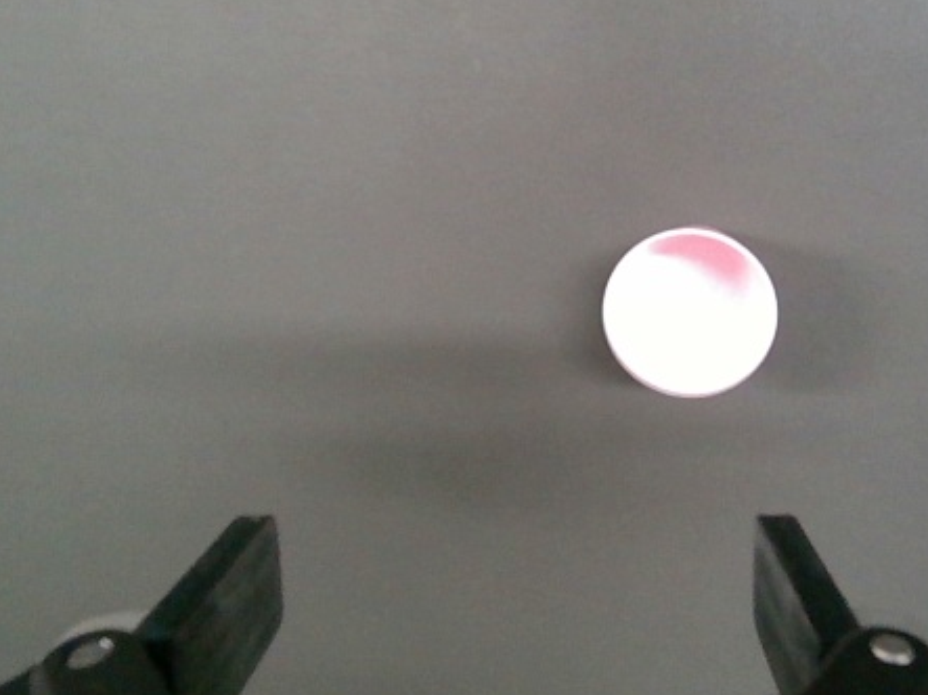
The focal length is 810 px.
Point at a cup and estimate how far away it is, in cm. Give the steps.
Location: (692, 317)
Endpoints: (602, 314), (778, 314)
Apparent size = 778 - 602 = 176 px
True size ≈ 8.1 cm
Distance = focal length · true size / apparent size = 810 · 8.1 / 176 = 37.3 cm
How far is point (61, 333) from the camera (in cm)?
50.7
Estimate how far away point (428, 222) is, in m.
0.453
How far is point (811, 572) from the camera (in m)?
0.127
